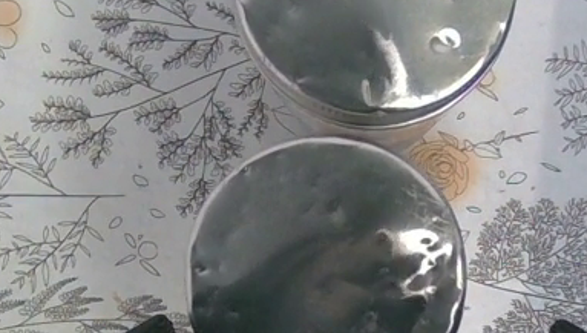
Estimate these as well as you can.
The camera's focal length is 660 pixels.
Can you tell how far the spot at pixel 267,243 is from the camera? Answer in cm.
Approx. 12.8 centimeters
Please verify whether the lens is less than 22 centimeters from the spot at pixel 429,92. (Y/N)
Y
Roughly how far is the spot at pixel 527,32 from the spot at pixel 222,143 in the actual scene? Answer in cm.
Approx. 13.5 centimeters
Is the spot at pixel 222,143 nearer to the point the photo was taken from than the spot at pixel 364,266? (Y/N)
N
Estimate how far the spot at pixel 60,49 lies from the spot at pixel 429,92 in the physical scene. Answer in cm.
Approx. 20.7 centimeters
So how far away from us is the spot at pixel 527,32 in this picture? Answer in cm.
Approx. 27.2 centimeters
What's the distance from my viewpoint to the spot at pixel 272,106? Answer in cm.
Approx. 28.2 centimeters
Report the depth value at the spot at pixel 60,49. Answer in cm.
Approx. 29.2 centimeters
